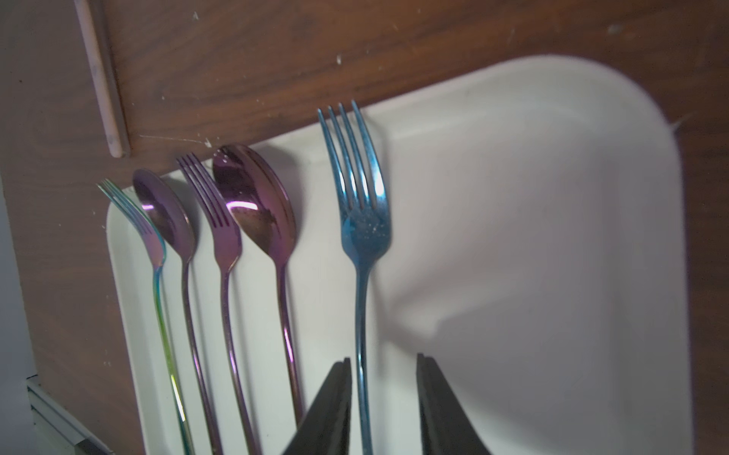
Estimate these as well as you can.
Which of right or left would make the claim 'the spoon seen at (251,188) isn't on the gripper's ___' a lie, judging by the camera view? Return JSON.
Answer: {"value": "left"}
From the camera's view, which way should the gripper move to get away from the spoon seen at (251,188): left or right? Return JSON.
Answer: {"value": "right"}
